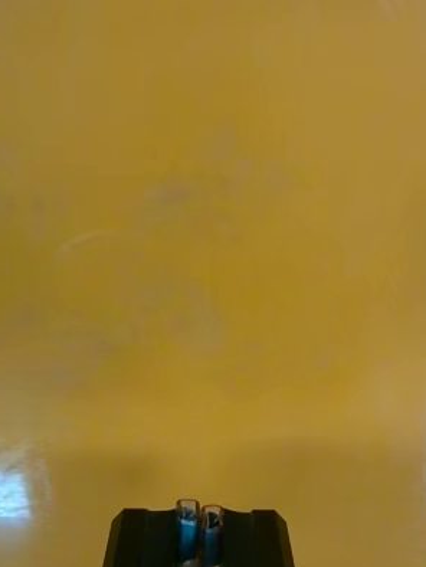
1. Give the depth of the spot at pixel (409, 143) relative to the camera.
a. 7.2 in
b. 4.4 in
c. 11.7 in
b
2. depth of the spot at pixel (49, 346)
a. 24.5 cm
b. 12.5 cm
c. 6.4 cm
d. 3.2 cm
b
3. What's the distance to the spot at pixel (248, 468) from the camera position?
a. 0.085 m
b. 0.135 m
b
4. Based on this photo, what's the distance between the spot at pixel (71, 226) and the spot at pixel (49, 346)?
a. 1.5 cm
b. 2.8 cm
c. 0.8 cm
b
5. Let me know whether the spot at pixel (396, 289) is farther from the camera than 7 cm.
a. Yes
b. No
a
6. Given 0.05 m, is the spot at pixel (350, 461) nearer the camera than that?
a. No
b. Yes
a
